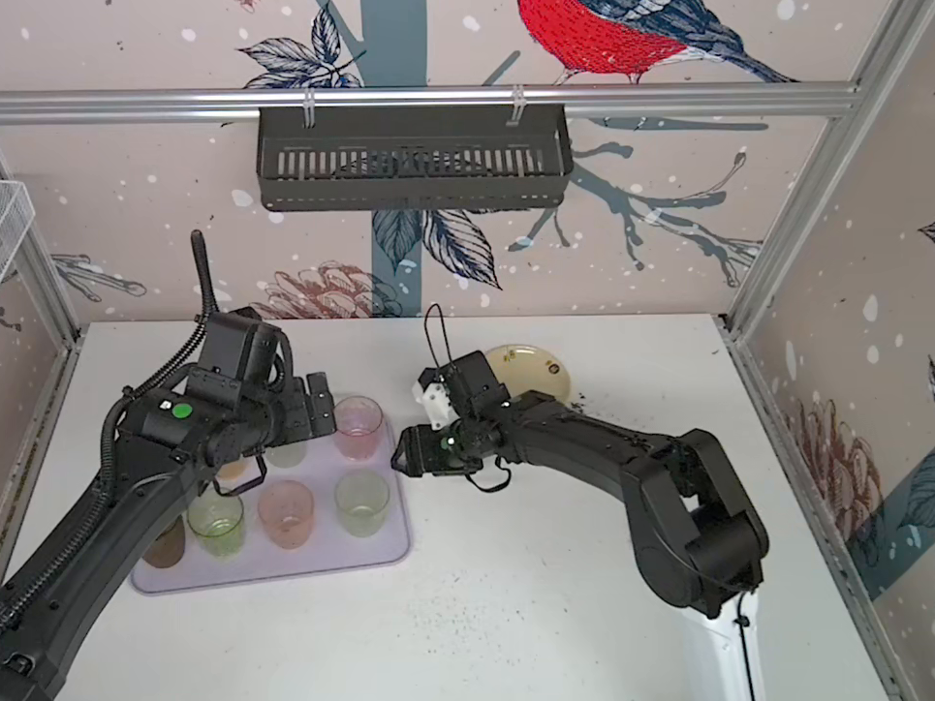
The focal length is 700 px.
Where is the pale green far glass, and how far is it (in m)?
(362, 499), 0.992 m
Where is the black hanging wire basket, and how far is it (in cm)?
(367, 159), 107.4 cm
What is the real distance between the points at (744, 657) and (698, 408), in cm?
59.2
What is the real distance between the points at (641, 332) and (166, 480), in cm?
96.4
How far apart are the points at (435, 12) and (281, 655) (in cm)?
83.3
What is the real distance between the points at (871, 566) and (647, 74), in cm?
72.8
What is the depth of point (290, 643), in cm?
88.8
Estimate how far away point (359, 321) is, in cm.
125.6
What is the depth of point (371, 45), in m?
0.921
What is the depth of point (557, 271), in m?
1.194
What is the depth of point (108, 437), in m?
0.531
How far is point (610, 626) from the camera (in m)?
0.888
